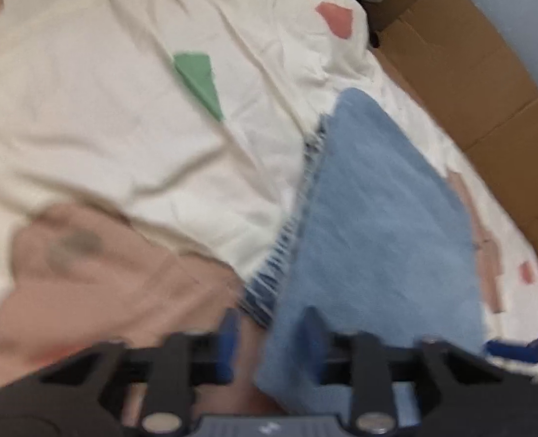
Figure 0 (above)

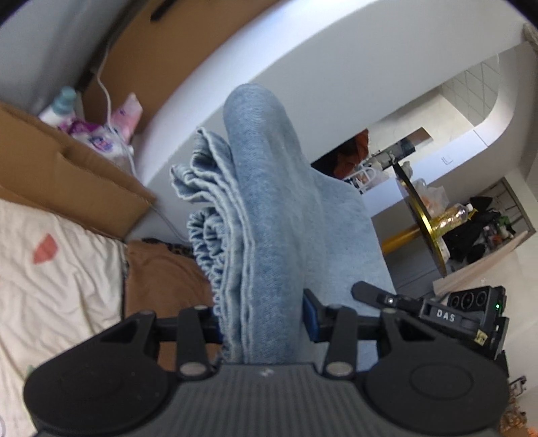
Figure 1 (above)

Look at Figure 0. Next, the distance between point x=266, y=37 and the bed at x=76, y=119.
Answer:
The distance is about 23.1 cm.
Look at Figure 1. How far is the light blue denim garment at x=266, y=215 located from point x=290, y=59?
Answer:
Around 30.6 cm, point to point.
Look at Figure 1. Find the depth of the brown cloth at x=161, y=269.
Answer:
Looks like 48.0 cm.
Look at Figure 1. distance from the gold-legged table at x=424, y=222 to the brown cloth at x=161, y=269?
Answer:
It's about 86.0 cm.
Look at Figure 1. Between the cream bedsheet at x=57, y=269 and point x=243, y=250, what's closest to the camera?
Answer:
Point x=243, y=250, by the look of it.
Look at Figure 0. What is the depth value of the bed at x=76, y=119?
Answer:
About 20.6 cm from the camera.
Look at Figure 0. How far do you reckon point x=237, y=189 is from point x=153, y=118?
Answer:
Roughly 7.8 cm in a straight line.
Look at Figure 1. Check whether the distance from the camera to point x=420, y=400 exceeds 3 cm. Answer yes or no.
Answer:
Yes.
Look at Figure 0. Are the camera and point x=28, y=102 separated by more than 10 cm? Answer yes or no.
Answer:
Yes.
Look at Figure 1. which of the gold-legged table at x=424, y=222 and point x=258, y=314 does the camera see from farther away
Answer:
I'd go with the gold-legged table at x=424, y=222.
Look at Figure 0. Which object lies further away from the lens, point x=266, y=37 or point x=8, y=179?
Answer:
Point x=266, y=37, by depth.
